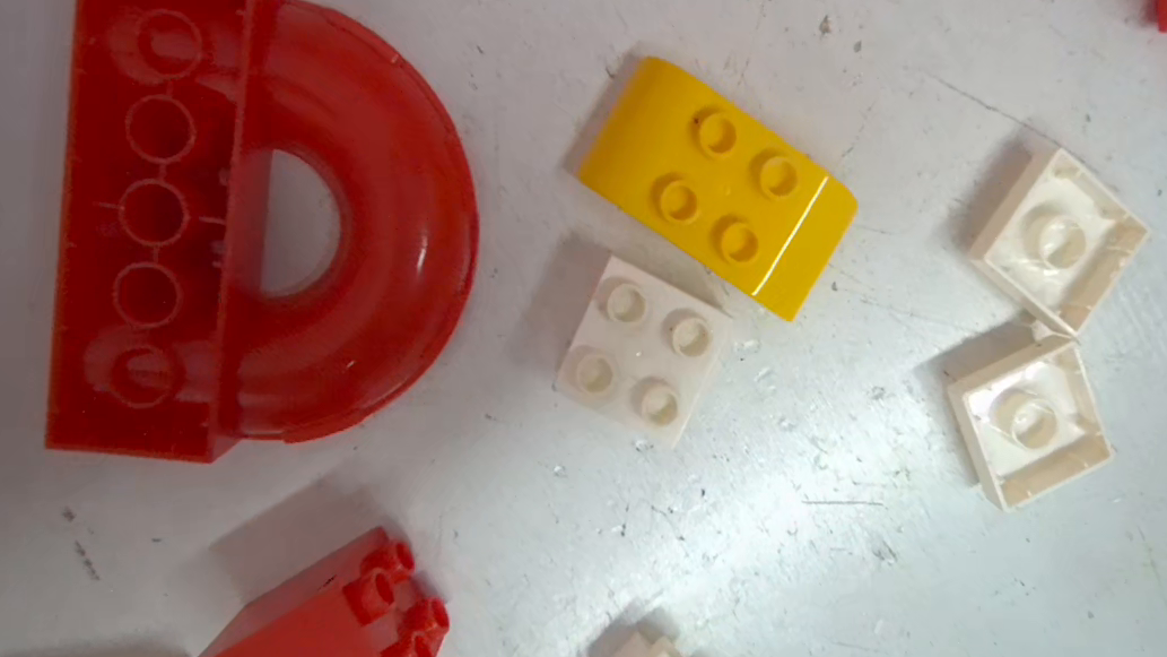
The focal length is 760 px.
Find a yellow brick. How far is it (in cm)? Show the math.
Position in the image: (689, 163)
Edges: (613, 112), (828, 259)
Size in the image = √((828 - 613)² + (259 - 112)²) = 260 px
Physical size ≈ 5.8 cm
Distance from the camera = focal length × physical size / size in the image = 760 × 5.8 / 260 = 17.0 cm
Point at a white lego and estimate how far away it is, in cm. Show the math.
Position in the image: (644, 356)
Edges: (610, 417), (676, 288)
Size in the image = √((676 - 610)² + (417 - 288)²) = 145 px
Physical size ≈ 3.1 cm
Distance from the camera = focal length × physical size / size in the image = 760 × 3.1 / 145 = 16.2 cm
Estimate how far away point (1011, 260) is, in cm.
18.7
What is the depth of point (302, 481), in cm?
18.4
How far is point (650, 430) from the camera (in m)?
0.168
